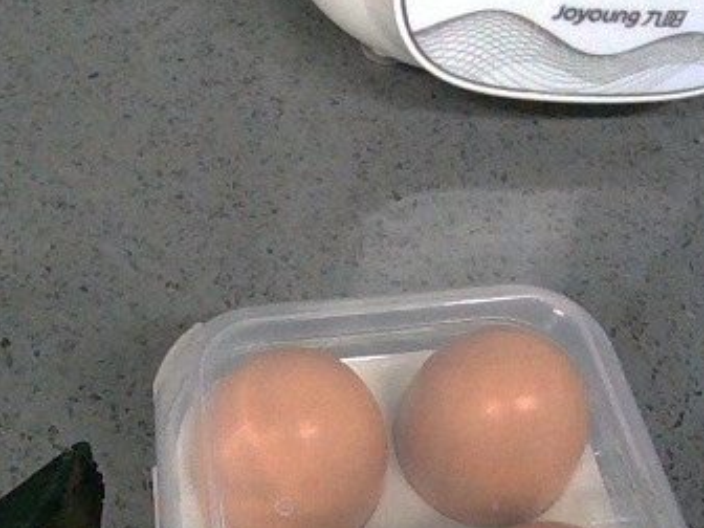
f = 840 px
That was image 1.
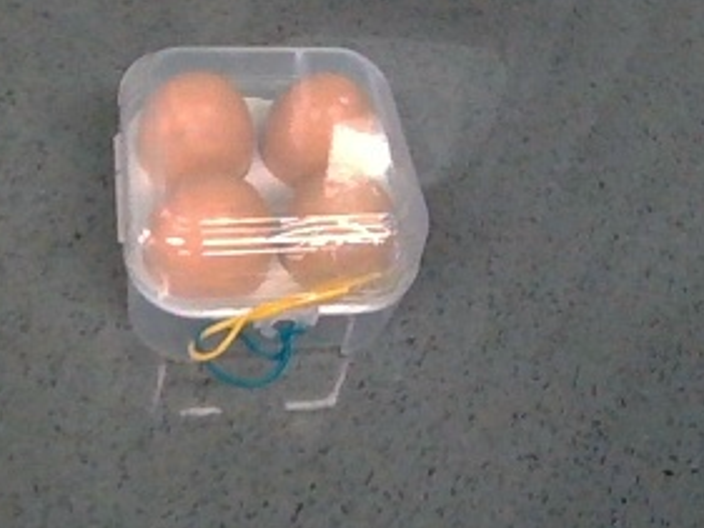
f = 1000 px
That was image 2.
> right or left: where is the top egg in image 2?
left
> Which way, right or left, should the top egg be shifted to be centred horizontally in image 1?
left
